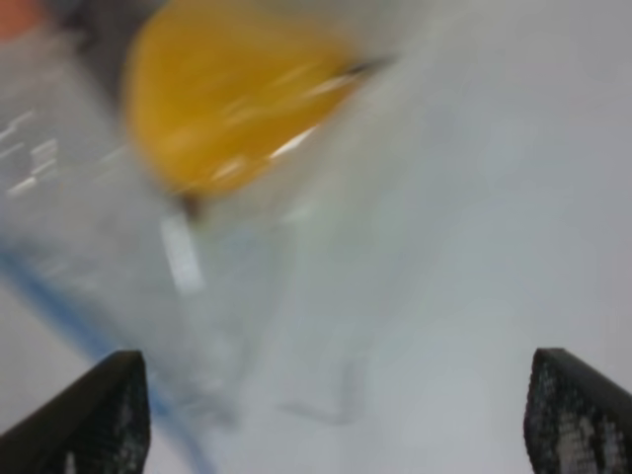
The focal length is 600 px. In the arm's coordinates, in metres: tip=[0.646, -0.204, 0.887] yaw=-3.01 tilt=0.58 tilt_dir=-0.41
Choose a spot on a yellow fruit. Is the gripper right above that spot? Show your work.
Yellow fruit: at (224, 83)
Going straight down, the gripper lands at: (490, 274)
Gap right in the picture ≈ -0.101 m
Gap up in the picture ≈ 0.078 m
Picture right, in the arm's axes = (cos(yaw), sin(yaw)) = (cos(-3.01), sin(-3.01)) = (-0.991, -0.131)
Picture up, in the arm's axes = (-sin(yaw), cos(yaw)) = (0.131, -0.991)
Move = gap right × picture right + gap up × picture up = -0.101 × (-0.991, -0.131) + 0.078 × (0.131, -0.991) = (0.110, -0.064) m
New position = tip + move = (0.646, -0.204) + (0.110, -0.064) = (0.756, -0.268) m
Distance to move = √(0.110² + (-0.064)²) = 0.127 m
Lined up (within 0.02 m)? 0.127 ≥ 0.02, so no
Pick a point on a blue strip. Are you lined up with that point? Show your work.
Blue strip: at (53, 305)
Going straight down, the gripper lands at: (490, 274)
Gap right in the picture ≈ -0.259 m
Gap up in the picture ≈ -0.041 m
Picture right, in the arm's axes = (cos(yaw), sin(yaw)) = (cos(-3.01), sin(-3.01)) = (-0.991, -0.131)
Picture up, in the arm's axes = (-sin(yaw), cos(yaw)) = (0.131, -0.991)
Move = gap right × picture right + gap up × picture up = -0.259 × (-0.991, -0.131) + (-0.041) × (0.131, -0.991) = (0.251, 0.075) m
New position = tip + move = (0.646, -0.204) + (0.251, 0.075) = (0.897, -0.129) m
Distance to move = √(0.251² + 0.075²) = 0.262 m
Lined up (within 0.02 m)? 0.262 ≥ 0.02, so no
